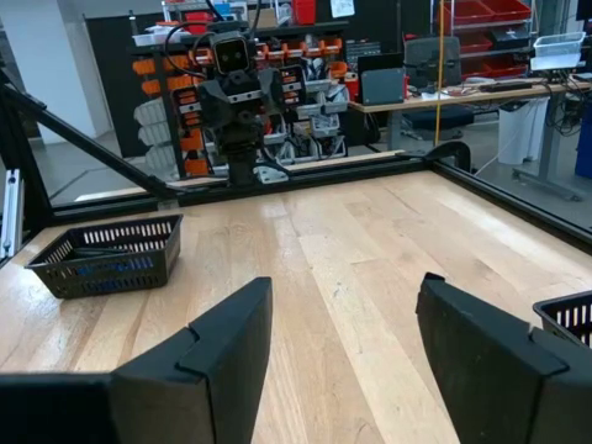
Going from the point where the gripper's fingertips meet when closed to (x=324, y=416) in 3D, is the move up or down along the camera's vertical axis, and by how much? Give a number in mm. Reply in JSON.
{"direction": "down", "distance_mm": 118}

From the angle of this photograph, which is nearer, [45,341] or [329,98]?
[45,341]

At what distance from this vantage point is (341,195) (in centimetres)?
70.0

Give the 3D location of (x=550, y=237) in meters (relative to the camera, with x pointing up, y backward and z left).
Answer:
(-0.019, -0.479, -0.314)

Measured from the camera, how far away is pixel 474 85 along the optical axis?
2530 mm

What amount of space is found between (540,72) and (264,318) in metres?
3.003

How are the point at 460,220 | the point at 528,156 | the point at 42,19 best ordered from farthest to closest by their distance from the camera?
the point at 42,19 → the point at 528,156 → the point at 460,220

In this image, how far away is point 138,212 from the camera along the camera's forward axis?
0.717 meters

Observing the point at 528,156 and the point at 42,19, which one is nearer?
the point at 528,156

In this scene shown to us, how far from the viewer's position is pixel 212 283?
0.464 m

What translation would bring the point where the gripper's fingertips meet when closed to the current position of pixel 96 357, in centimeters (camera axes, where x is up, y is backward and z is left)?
(-10.4, -25.4, 19.4)

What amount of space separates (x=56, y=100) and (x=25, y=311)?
518.8 centimetres

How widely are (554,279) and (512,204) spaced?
0.186 meters

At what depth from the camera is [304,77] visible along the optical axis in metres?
2.193

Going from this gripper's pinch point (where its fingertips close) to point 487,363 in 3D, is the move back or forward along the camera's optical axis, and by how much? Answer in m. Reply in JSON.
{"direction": "back", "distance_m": 0.039}

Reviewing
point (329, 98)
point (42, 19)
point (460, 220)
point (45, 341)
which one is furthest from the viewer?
point (42, 19)

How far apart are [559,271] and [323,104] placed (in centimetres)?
196.5

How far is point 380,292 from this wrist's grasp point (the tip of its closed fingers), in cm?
31.4

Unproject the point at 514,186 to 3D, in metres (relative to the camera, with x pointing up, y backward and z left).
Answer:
(0.257, -2.855, -1.598)

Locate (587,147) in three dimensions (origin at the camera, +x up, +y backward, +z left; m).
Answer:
(0.546, -2.839, -2.135)

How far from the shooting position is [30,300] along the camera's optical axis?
18.57 inches

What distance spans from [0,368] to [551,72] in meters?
2.973

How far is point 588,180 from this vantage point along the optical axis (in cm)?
284.3

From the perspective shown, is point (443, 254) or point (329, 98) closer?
point (443, 254)

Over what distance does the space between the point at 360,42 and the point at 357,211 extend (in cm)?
343.1

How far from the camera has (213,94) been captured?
0.536m

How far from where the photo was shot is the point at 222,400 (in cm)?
6.4
